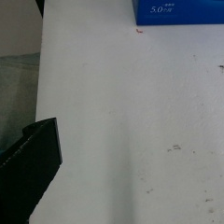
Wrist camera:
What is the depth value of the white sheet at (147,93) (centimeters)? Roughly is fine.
26 centimeters.
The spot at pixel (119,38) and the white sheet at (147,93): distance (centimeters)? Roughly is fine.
10 centimeters.
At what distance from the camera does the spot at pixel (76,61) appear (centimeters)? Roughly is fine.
29 centimeters.
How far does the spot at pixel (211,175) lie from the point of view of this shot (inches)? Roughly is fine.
9 inches.
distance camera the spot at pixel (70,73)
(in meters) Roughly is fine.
0.28 meters.
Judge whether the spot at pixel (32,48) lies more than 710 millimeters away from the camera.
Yes.
